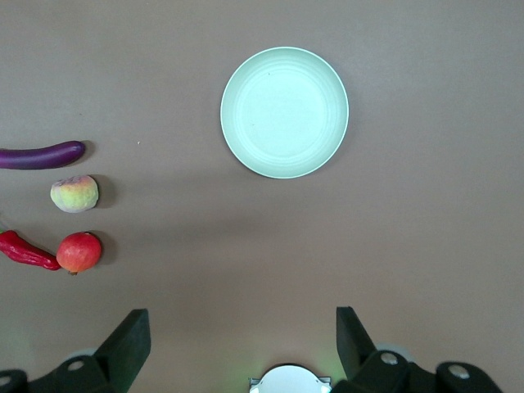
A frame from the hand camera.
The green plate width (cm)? 22.1 cm.
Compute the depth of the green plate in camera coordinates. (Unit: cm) 56.7 cm.
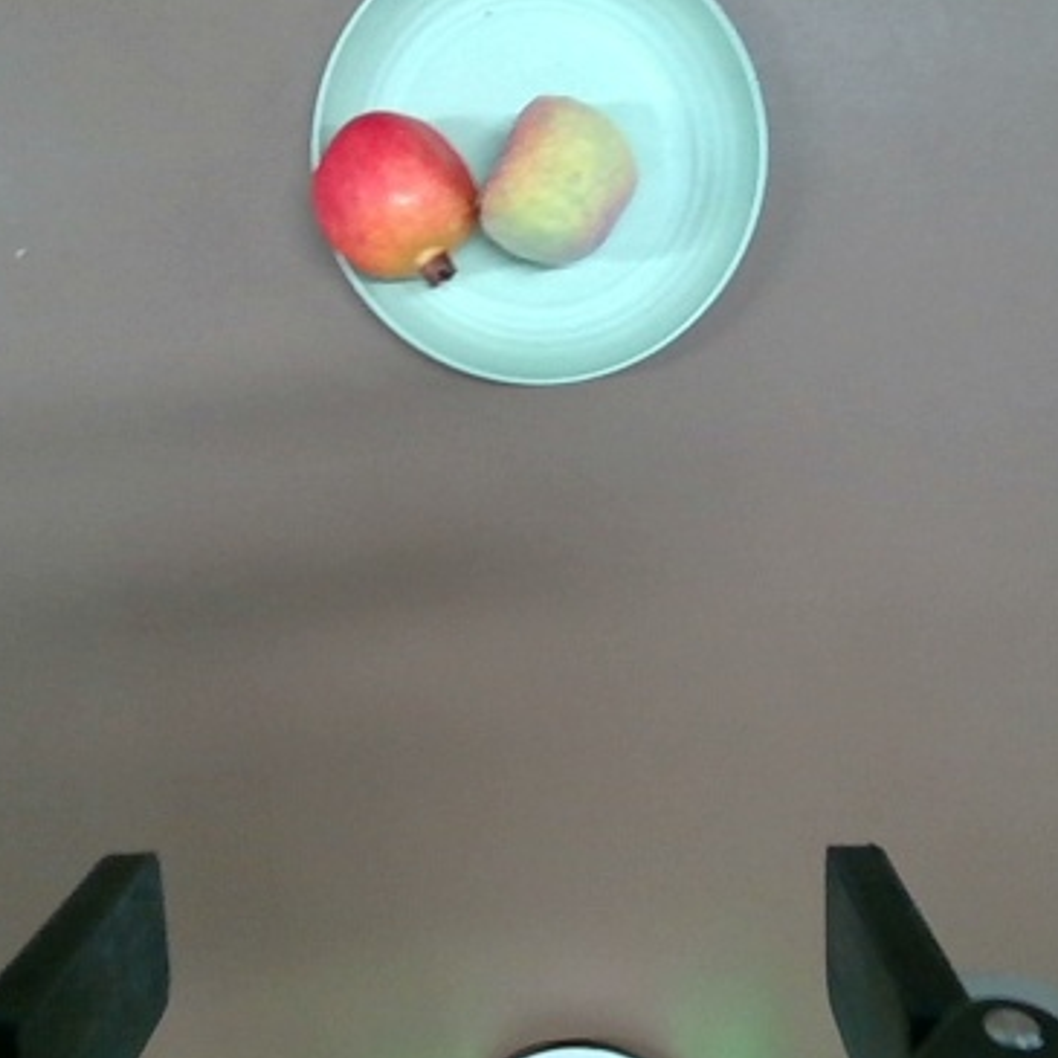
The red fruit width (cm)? 7.5 cm.
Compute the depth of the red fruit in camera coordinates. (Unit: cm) 50.4 cm.
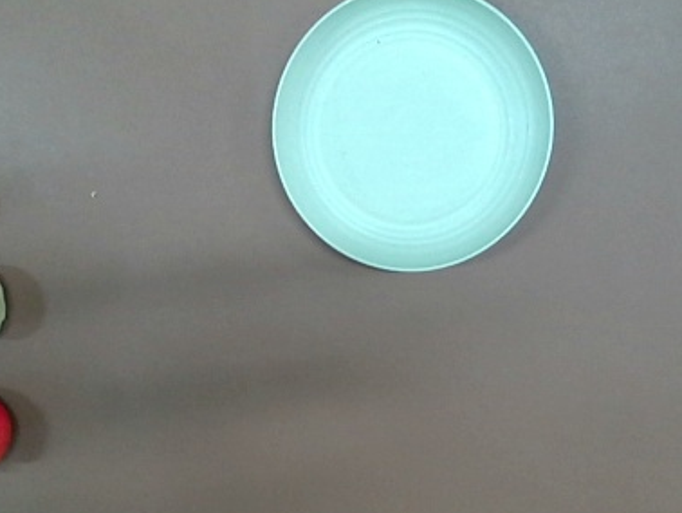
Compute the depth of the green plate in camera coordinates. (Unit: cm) 56.7 cm.
